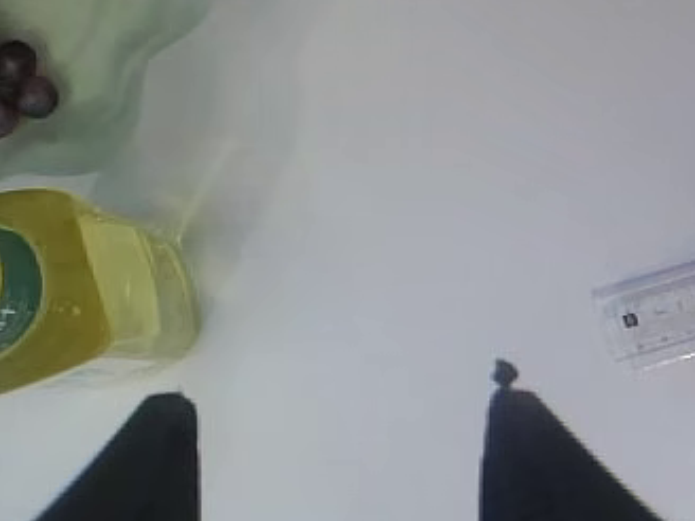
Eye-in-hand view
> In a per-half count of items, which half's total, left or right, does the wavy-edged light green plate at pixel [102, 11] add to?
left
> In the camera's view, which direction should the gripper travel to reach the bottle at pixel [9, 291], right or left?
left
